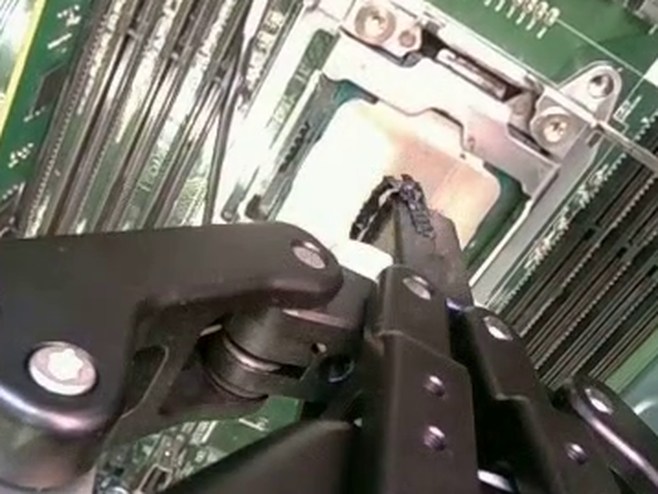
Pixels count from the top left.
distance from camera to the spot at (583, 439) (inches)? 3.9 in
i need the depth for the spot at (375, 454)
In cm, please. 7.9 cm
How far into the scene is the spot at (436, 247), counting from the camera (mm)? 152 mm
